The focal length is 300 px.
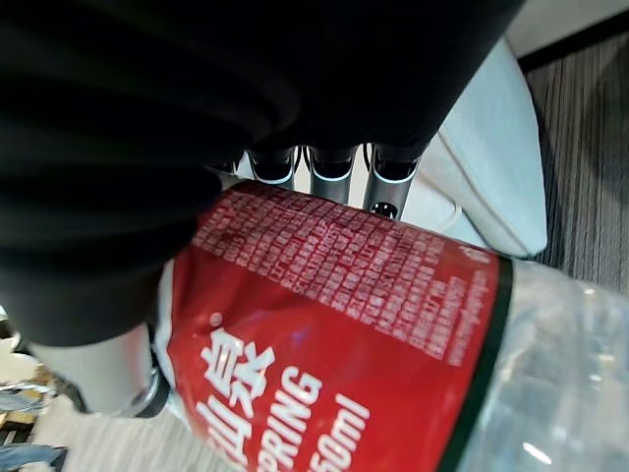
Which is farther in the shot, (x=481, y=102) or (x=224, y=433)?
(x=481, y=102)

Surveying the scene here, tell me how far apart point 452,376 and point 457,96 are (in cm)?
6.3

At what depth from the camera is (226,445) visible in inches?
2.92

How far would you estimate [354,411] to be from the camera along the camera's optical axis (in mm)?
64

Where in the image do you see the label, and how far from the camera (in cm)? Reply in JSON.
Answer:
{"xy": [343, 296], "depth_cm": 7.4}

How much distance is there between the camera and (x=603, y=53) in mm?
617

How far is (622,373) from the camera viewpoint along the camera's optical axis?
0.062 m

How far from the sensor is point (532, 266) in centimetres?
7.9

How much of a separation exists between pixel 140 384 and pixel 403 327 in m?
0.072

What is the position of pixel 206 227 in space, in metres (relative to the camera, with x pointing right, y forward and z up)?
(-0.029, 0.087, 0.006)

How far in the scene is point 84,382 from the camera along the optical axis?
7.3 centimetres

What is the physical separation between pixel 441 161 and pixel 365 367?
1.004ft

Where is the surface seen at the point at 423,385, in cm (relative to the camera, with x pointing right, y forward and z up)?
(2.5, 6.3, -2.9)

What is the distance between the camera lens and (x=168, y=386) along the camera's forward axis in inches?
3.55

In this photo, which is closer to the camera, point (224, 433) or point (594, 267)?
point (224, 433)

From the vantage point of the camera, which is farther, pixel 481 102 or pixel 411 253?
pixel 481 102

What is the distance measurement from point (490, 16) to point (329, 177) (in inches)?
3.13

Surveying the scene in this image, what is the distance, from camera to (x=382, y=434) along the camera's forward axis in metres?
0.062
